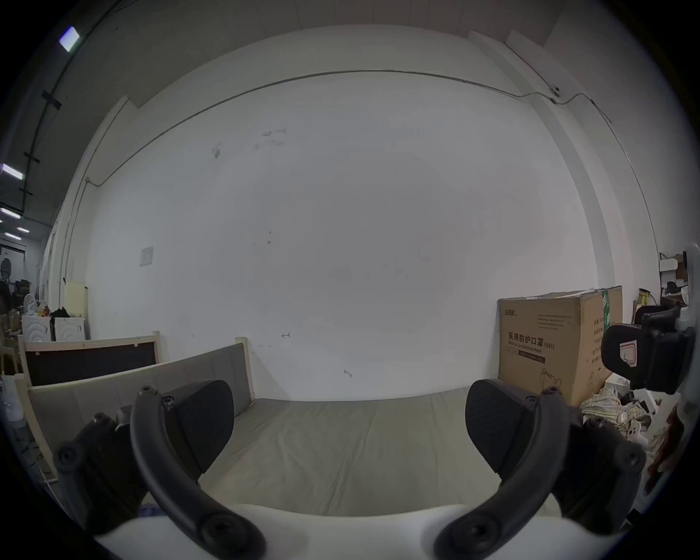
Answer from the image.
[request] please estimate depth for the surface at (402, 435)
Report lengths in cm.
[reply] 65.0 cm
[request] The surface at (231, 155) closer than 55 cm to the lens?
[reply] no
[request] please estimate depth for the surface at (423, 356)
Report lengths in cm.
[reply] 103.3 cm
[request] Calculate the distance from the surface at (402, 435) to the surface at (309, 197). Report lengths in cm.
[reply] 130.2 cm
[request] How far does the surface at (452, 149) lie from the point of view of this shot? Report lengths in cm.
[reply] 112.9 cm
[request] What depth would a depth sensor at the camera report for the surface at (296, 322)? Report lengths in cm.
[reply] 109.8 cm
